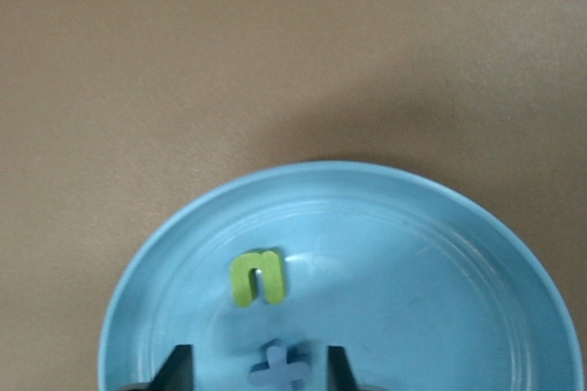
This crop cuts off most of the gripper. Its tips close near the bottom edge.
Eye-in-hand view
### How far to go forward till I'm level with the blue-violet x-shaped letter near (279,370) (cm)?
0.9 cm

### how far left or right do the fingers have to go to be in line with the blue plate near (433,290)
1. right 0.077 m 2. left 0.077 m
1. right 0.077 m

